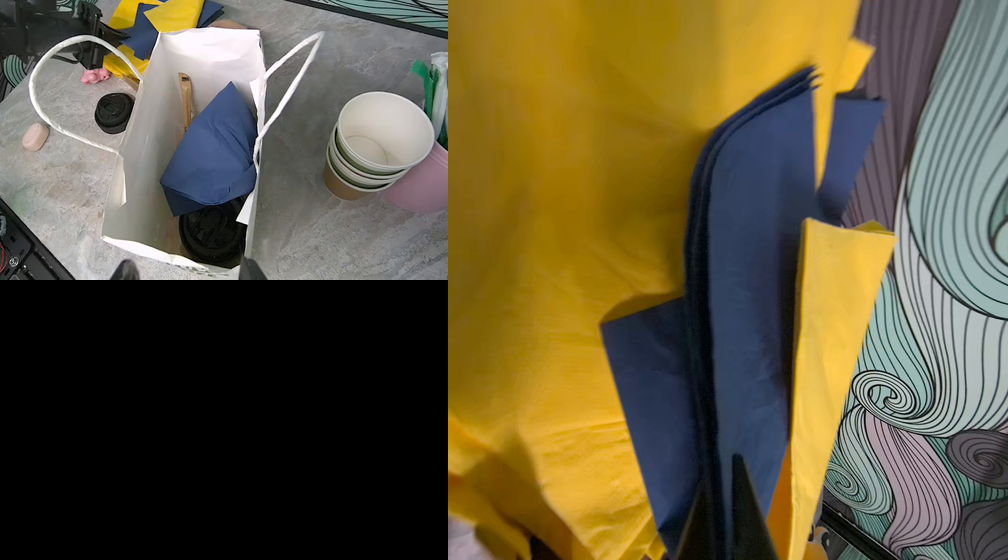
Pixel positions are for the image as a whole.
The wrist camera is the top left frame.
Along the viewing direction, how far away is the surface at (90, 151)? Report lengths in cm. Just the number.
54.1

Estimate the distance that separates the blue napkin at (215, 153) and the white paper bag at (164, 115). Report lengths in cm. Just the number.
8.4

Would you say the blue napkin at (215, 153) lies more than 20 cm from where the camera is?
yes

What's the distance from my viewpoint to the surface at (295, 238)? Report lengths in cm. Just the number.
44.7

